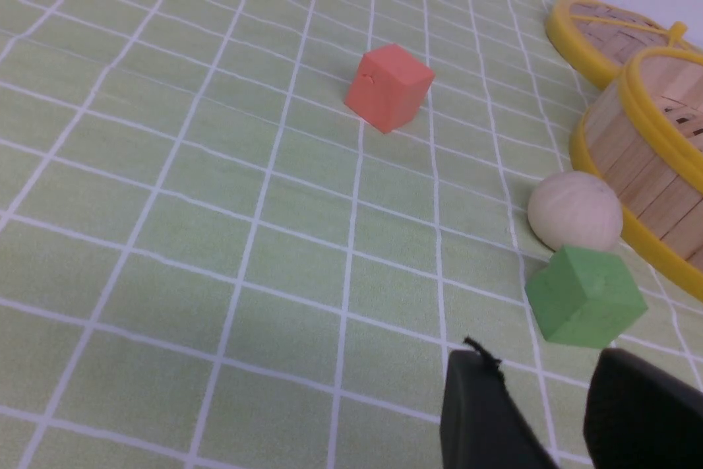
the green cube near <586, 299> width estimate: 0.052 meters
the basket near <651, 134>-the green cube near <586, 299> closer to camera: The green cube
